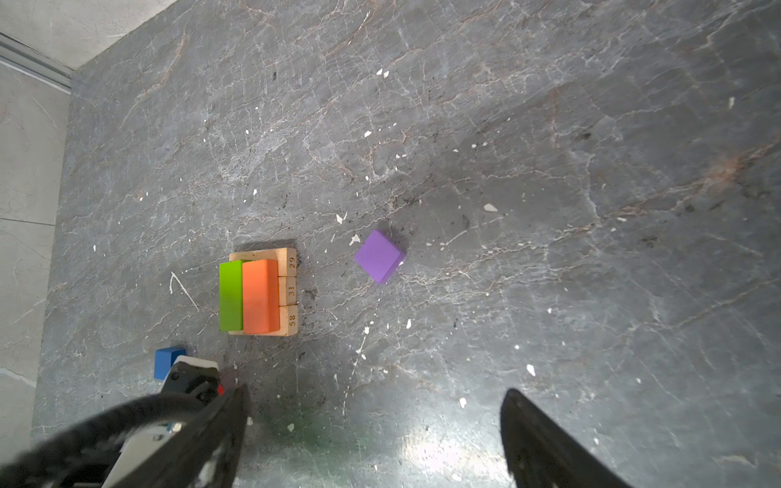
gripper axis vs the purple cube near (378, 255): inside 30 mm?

yes

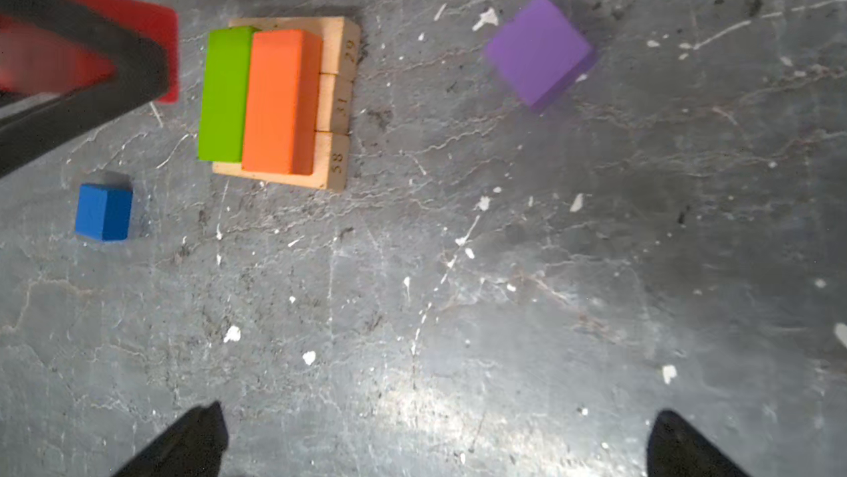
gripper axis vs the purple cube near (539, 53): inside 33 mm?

no

